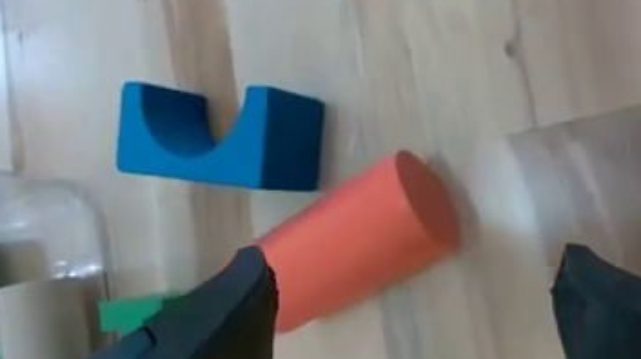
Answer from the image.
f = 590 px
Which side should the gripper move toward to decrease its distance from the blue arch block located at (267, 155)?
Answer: left
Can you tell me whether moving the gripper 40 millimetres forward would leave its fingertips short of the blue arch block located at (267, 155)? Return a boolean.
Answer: true
